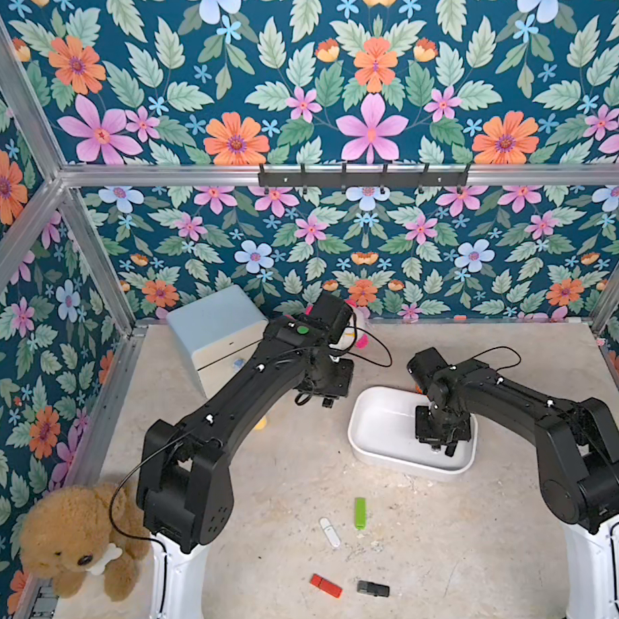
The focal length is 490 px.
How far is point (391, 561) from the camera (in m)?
0.868
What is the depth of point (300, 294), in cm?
121.2
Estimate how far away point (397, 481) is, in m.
0.959
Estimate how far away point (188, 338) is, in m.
0.997
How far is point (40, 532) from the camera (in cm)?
69.1
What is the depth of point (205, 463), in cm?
50.3
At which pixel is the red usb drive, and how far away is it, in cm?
(330, 588), 83.1 cm
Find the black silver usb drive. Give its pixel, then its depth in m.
(367, 587), 0.831 m
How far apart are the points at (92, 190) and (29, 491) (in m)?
0.596
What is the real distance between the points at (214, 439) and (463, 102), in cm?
72.7
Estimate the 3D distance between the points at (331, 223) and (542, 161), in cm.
43.2
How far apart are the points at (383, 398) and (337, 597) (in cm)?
38.6
